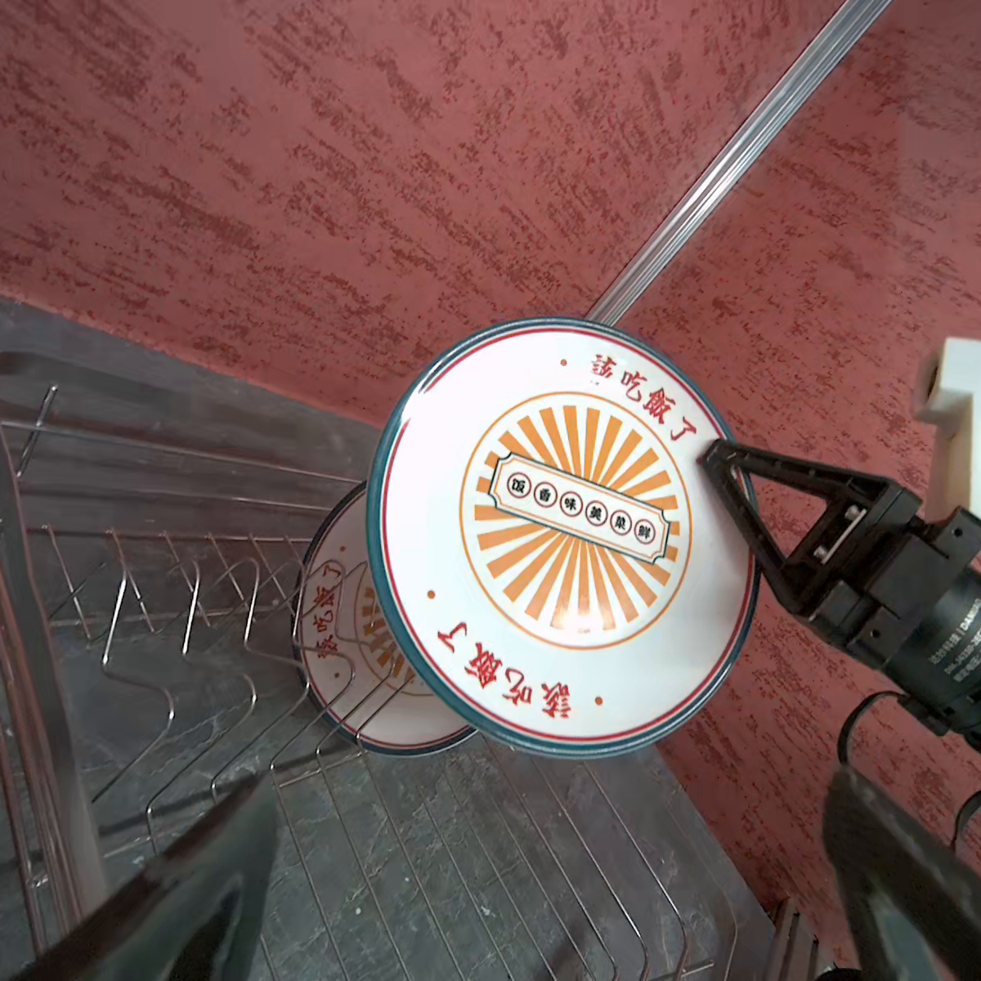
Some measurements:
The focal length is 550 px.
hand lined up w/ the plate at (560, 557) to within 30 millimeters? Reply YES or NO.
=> NO
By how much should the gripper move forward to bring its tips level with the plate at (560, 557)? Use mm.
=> 144
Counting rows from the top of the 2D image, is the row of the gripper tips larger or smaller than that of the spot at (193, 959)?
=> smaller
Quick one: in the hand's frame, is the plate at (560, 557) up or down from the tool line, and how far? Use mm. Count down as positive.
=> 47
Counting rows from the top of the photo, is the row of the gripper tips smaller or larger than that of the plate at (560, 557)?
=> larger
